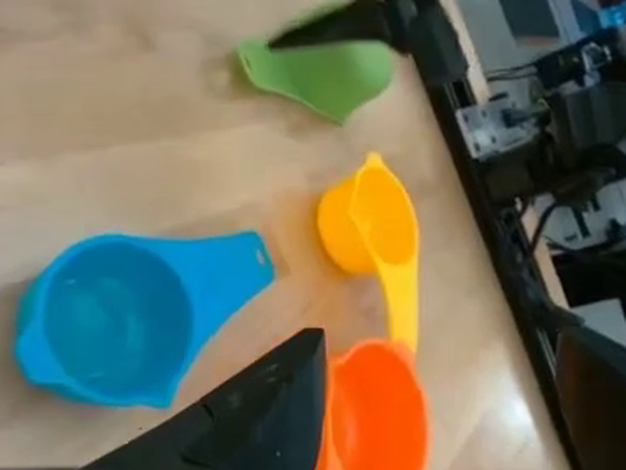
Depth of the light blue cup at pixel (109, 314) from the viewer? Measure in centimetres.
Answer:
25.2cm
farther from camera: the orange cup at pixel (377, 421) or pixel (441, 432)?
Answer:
Pixel (441, 432)
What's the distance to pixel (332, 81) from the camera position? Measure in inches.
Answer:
15.5in
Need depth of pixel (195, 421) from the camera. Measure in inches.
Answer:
2.8in
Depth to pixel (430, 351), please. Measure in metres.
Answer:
0.444m
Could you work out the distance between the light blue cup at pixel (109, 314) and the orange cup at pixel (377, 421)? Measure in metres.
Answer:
0.167m
